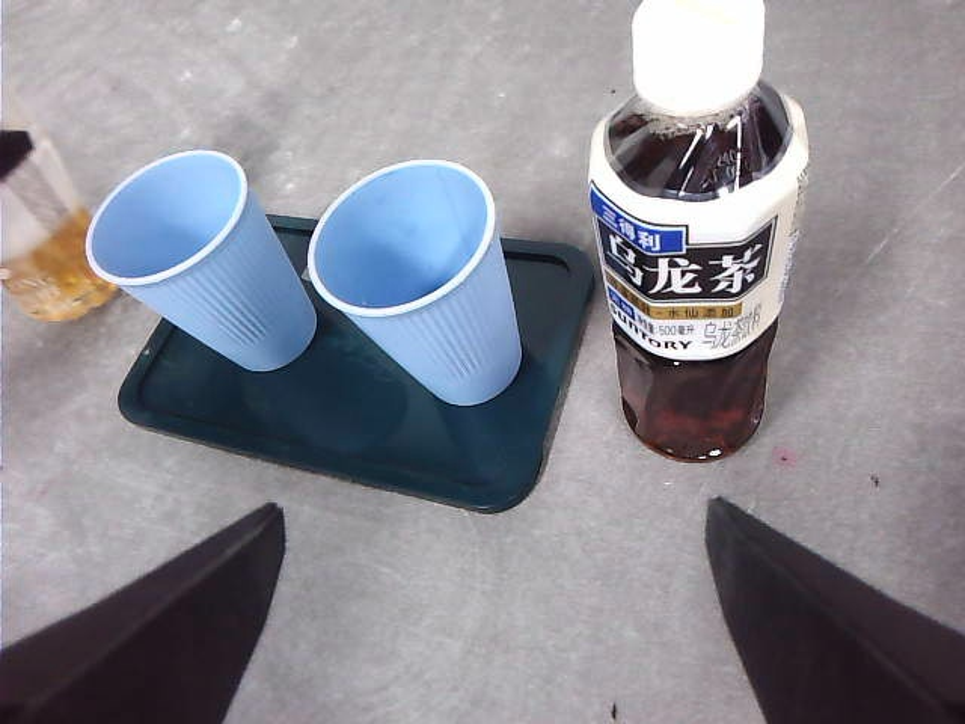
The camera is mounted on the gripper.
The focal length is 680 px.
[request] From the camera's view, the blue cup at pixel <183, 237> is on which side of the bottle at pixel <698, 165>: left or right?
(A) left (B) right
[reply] A
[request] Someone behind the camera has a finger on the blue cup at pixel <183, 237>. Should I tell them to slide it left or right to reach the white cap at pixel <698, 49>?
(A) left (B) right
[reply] B
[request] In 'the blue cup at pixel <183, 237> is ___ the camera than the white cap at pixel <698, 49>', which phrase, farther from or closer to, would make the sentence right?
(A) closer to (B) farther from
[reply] B
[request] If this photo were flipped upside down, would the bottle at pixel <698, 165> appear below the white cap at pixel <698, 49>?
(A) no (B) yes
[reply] A
